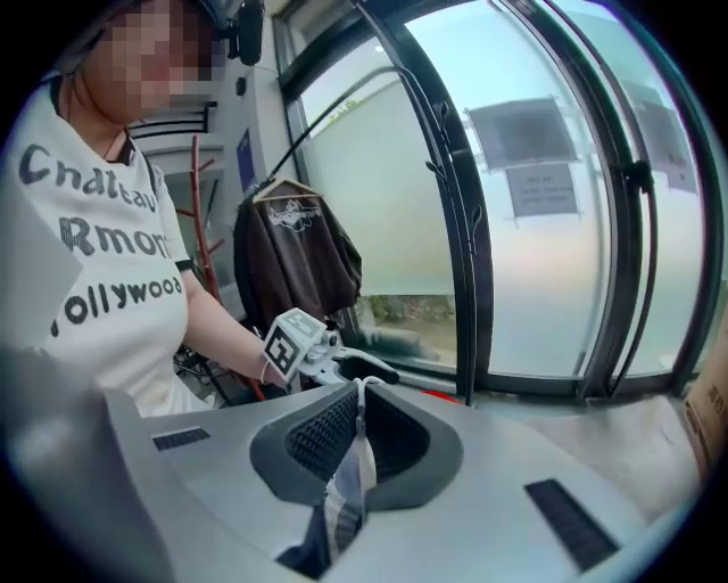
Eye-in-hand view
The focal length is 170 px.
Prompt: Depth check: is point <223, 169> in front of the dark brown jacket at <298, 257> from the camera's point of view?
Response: Nope.

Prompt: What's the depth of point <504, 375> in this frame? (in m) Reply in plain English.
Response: Approximately 0.768m.

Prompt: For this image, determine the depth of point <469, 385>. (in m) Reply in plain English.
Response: It's 0.489m away.

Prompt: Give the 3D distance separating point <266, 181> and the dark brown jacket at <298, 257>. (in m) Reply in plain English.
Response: Estimated: 0.465m.

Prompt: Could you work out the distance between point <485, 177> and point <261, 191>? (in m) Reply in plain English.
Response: About 1.015m apart.

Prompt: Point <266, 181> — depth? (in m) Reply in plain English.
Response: About 0.730m.

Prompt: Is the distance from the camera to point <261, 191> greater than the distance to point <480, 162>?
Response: Yep.

